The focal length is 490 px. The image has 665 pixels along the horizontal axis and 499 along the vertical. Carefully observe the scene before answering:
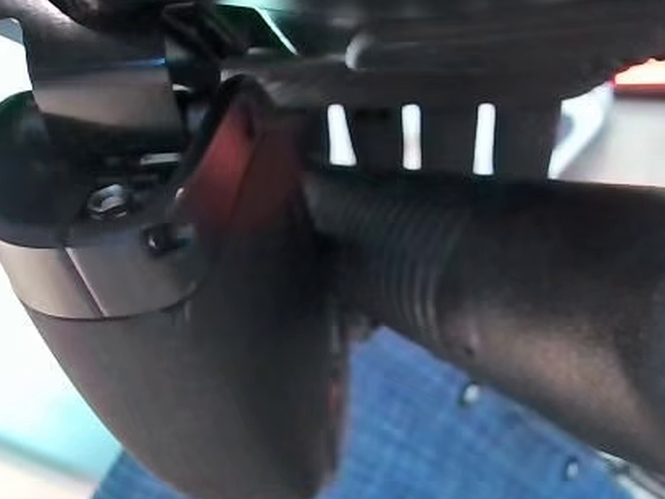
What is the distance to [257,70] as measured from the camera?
0.072 metres

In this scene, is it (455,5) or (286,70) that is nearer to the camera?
(455,5)

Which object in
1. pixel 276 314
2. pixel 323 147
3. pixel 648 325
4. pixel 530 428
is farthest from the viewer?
pixel 530 428

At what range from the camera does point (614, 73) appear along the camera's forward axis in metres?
0.063

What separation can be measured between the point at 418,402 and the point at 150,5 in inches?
8.76

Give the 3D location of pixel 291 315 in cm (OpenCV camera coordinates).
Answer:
(-0.6, 1.0, 7.2)

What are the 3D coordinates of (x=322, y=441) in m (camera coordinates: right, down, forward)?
(-0.002, 0.033, 0.082)

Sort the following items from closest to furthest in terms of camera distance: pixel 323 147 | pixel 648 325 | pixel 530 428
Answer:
pixel 648 325
pixel 323 147
pixel 530 428

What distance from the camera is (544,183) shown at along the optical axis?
0.226 ft

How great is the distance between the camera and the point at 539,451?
293mm

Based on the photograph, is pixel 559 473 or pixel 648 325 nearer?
pixel 648 325

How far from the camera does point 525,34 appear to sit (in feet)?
0.176

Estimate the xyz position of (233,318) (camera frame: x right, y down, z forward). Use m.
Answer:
(-0.012, 0.009, 0.063)

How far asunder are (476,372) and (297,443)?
0.031 metres

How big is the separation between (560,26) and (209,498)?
0.083m

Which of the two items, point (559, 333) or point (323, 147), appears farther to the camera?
point (323, 147)

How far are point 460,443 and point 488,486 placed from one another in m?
0.040

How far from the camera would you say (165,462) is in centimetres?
7.4

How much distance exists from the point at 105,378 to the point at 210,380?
13mm

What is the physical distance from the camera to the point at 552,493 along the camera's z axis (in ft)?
0.991

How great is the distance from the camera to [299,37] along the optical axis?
6.2 centimetres

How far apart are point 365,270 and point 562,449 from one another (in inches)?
11.73

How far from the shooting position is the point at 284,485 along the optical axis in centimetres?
7.8
